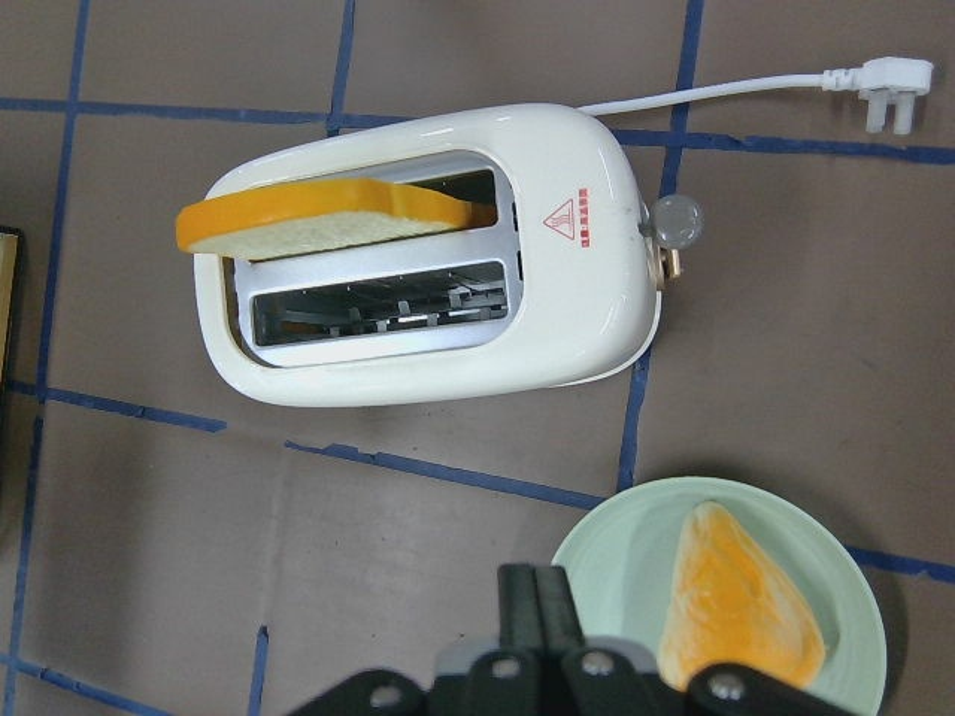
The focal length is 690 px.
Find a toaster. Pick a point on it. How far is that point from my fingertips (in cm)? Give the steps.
Where the fingertips would meet: pixel (533, 612), depth ≈ 16.0 cm
Toaster: pixel (531, 299), depth ≈ 30.0 cm
Forward = object depth - fingertip depth = 30.0 - 16.0 = 14.0 cm
Right of the fingertips ≈ 0.9 cm
Down from the fingertips ≈ -8.4 cm
Total distance = √(forward² + right² + down²) = √(14.0² + 0.9² + (-8.4)²) = 16.4 cm
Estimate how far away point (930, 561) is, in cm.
39.8
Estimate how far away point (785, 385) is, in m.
0.419
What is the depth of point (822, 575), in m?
0.404
